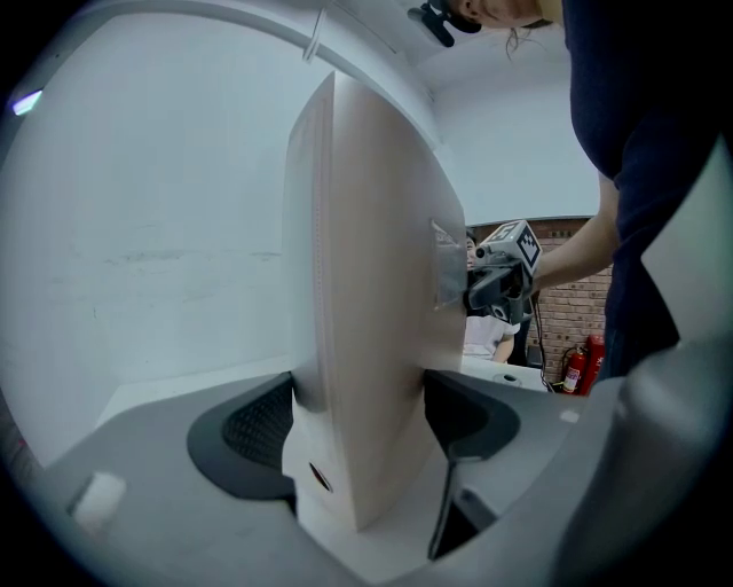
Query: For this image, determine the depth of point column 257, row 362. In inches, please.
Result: 16.1 inches.
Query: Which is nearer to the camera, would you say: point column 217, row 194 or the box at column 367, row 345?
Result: The box at column 367, row 345.
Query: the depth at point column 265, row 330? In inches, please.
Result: 17.0 inches.
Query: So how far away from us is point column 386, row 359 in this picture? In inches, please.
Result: 2.8 inches.
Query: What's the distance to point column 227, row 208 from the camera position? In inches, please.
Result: 13.6 inches.
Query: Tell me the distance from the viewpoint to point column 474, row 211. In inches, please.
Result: 50.7 inches.
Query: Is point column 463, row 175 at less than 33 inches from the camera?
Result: No.
